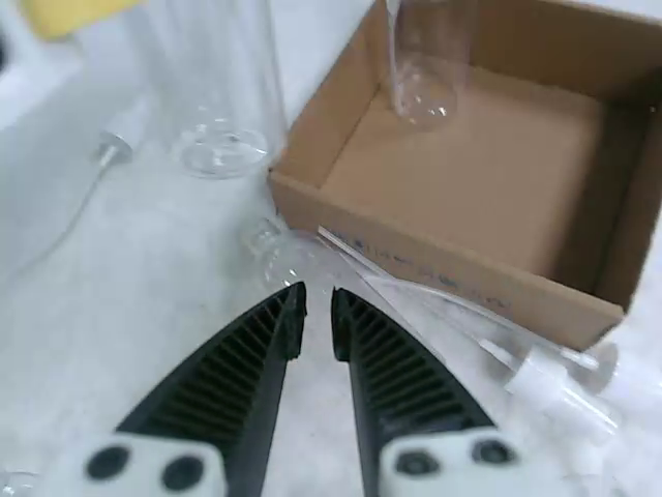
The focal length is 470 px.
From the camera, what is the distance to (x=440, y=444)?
78 millimetres

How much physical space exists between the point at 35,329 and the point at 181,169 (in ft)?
0.40

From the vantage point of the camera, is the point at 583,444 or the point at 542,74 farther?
the point at 542,74

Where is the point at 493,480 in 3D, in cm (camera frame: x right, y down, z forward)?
(2.4, 3.5, 7.1)

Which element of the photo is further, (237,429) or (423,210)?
(423,210)

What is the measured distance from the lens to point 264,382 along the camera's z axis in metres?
0.10

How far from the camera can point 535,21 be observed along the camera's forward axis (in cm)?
26.6

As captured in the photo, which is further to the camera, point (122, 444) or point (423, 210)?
point (423, 210)

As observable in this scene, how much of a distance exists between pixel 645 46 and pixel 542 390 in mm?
192

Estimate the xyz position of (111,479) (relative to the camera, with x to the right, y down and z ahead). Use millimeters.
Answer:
(-34, 35, 70)

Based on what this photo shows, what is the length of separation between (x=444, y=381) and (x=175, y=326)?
184 millimetres

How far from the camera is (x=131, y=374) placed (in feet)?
0.77

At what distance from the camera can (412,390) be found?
3.76 inches

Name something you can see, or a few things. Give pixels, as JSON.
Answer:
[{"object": "clear bottle", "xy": [281, 252]}]

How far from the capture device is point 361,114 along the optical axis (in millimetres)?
301

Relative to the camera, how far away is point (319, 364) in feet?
0.75

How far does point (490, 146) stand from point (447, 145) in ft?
0.08

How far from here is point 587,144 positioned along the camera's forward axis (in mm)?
277
